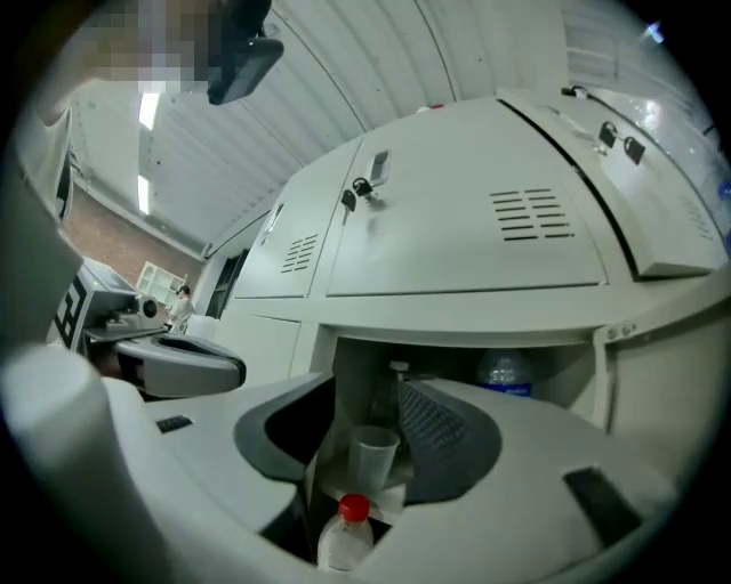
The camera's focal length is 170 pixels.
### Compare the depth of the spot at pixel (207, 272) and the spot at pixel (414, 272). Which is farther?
spot at pixel (207, 272)

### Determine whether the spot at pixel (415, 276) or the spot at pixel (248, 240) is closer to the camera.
spot at pixel (415, 276)

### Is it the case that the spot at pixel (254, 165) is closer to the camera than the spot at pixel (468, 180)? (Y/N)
N.

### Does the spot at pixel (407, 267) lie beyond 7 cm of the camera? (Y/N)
Y.

